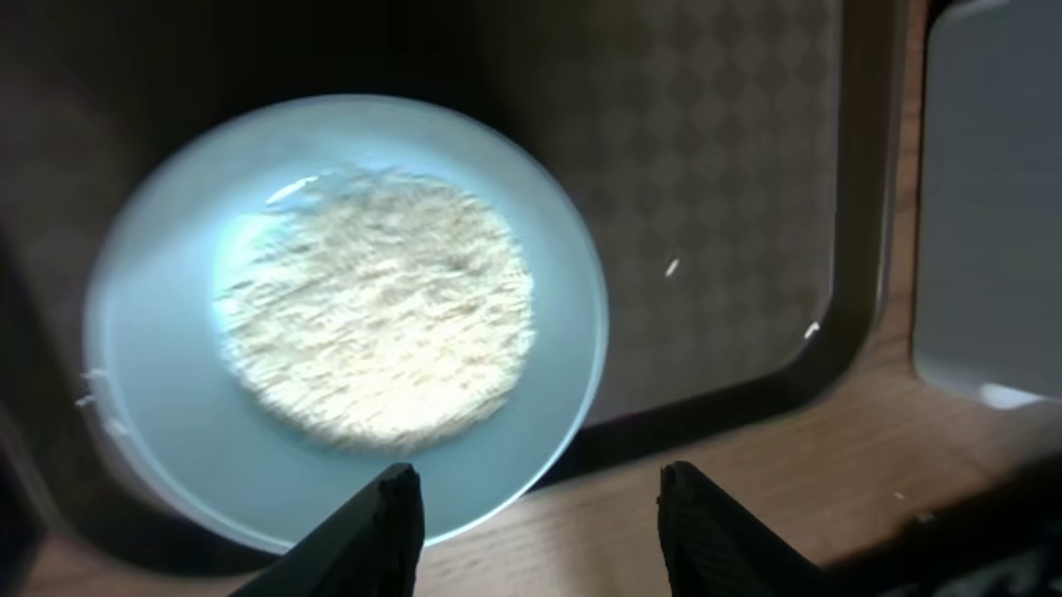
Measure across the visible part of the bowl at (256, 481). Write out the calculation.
True size ~ 12.1 cm
Edge pixels: (84, 339), (606, 304)
Size in the image = sqrt((606 - 84)**2 + (339 - 304)**2) = 523 px
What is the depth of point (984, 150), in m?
0.202
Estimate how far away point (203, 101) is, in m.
0.148
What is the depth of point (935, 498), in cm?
28.7
